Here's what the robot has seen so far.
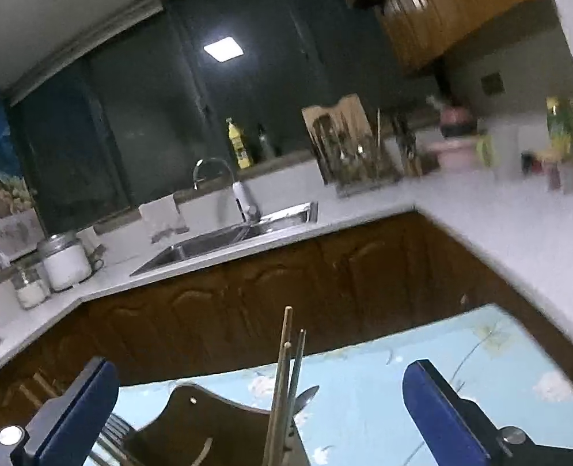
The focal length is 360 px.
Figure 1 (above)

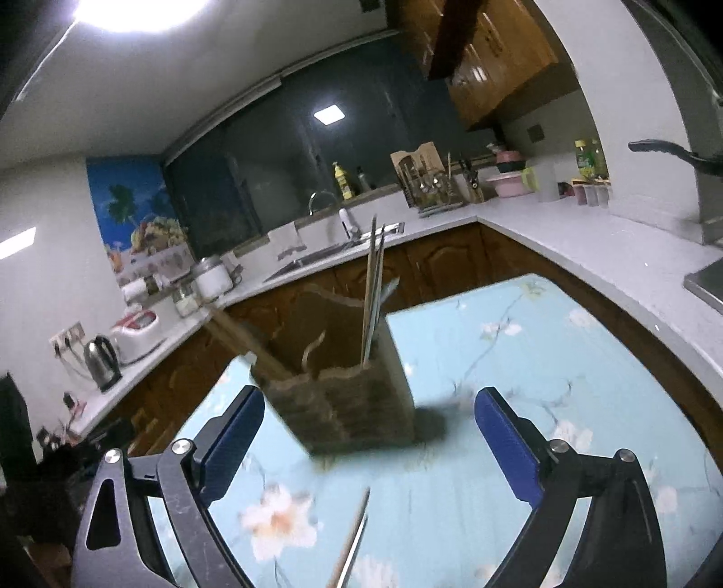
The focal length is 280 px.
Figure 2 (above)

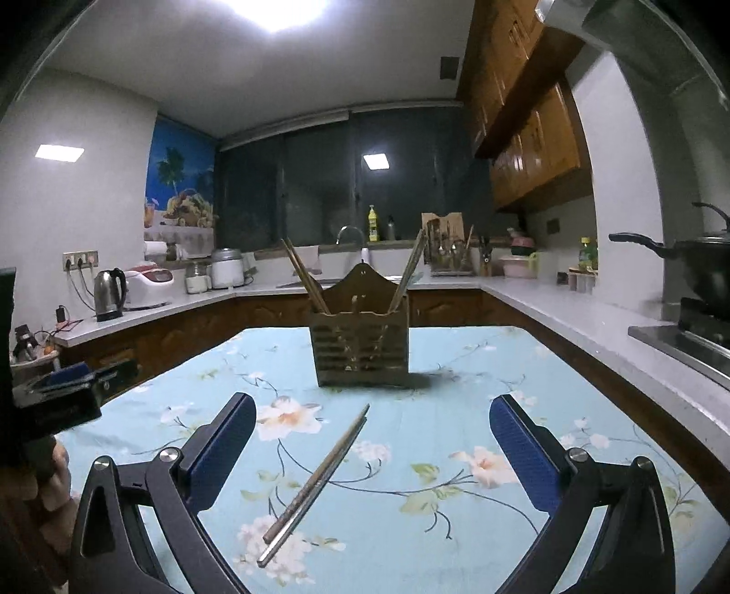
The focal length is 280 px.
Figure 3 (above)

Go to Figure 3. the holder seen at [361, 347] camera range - 41.9 centimeters.
